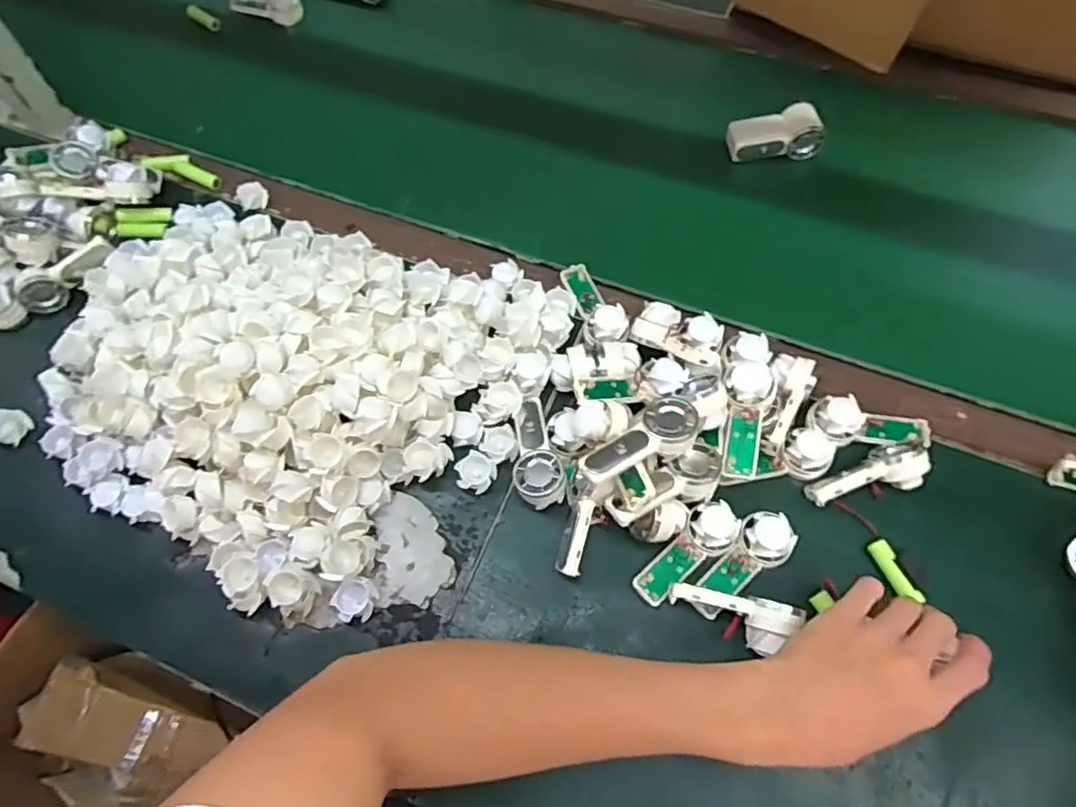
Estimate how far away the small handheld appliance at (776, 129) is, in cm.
65.9
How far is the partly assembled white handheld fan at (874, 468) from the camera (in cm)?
47.9
